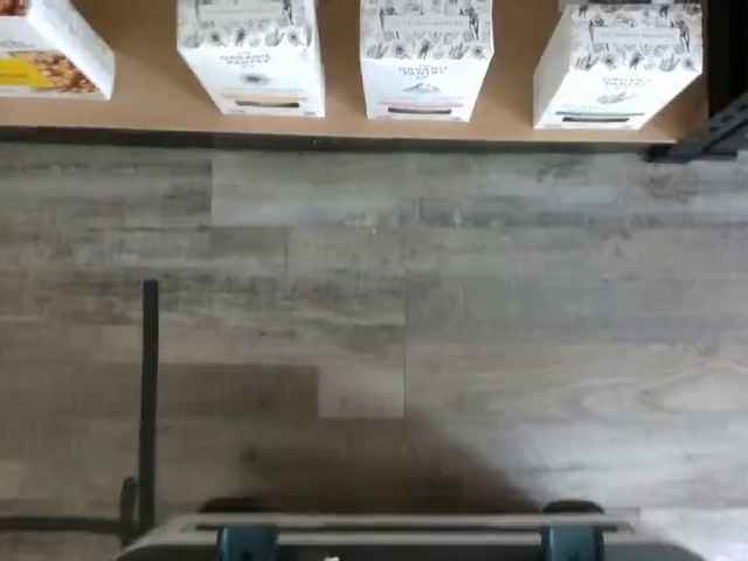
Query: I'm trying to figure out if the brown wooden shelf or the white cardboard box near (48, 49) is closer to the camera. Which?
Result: the white cardboard box
